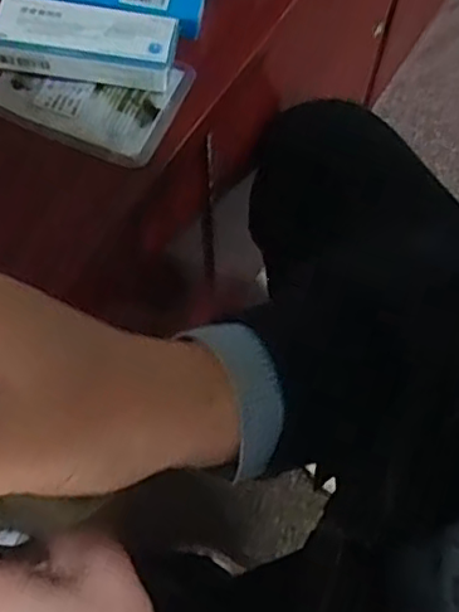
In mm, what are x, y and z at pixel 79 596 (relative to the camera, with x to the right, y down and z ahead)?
(-50, 96, 241)

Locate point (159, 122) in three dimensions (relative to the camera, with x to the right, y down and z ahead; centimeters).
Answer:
(-4.3, -11.2, 43.1)

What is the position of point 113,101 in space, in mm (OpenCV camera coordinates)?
(-72, -126, 434)

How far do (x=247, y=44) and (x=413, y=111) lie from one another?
0.69 metres

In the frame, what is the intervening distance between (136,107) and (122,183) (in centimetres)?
4.9

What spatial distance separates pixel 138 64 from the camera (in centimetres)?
41.9

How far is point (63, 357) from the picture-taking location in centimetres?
23.6

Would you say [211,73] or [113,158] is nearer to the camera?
[113,158]

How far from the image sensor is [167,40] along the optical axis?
428 millimetres

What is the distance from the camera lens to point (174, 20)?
434 millimetres

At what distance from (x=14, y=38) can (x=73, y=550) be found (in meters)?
0.30

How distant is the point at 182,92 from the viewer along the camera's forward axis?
1.451 feet

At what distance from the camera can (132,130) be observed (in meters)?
0.43

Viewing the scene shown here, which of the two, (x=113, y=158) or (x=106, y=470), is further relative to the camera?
(x=113, y=158)

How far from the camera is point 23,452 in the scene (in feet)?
0.74

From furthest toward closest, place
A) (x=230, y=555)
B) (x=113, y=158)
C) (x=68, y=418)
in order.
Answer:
(x=113, y=158), (x=230, y=555), (x=68, y=418)

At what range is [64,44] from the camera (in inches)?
16.45

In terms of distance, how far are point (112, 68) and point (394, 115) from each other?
30.29 inches

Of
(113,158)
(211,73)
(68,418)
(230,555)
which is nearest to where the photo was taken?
(68,418)

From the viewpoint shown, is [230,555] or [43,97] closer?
[230,555]

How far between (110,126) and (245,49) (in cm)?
11.6

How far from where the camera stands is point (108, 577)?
253 mm
